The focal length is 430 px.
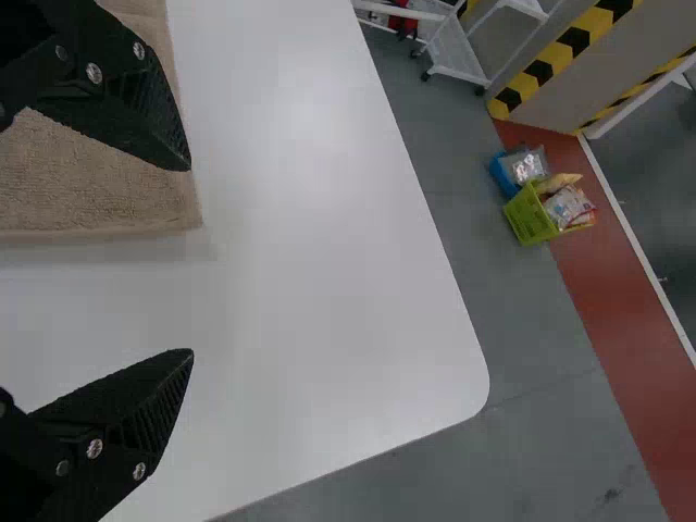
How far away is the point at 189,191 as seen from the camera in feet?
0.930

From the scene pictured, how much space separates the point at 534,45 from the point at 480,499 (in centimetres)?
193.2

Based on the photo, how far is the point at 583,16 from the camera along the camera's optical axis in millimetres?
1811

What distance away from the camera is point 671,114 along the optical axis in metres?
4.096

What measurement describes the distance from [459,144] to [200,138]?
1.824m

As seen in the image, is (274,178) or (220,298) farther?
(274,178)

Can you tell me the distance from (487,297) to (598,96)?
1.478m

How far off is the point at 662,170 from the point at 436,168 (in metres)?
2.580

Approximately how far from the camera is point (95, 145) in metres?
0.266

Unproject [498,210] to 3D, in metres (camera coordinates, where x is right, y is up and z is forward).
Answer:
(0.651, 0.215, 1.913)

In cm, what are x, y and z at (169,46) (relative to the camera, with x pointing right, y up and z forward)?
(-14.1, 16.4, 32.7)

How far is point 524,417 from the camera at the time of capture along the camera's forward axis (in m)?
1.483

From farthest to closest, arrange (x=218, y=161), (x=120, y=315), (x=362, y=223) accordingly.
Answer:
(x=362, y=223)
(x=218, y=161)
(x=120, y=315)

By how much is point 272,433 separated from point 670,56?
8.940 feet

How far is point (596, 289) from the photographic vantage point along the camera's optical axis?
2.071m

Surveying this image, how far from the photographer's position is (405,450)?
1213mm

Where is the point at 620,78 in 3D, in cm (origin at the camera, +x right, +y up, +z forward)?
(138.5, 93.4, 219.7)

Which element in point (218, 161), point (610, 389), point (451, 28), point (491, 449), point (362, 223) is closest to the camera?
point (218, 161)

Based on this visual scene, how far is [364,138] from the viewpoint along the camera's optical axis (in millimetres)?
403

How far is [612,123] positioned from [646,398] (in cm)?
169.7

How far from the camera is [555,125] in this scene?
2.493m

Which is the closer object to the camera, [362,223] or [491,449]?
[362,223]
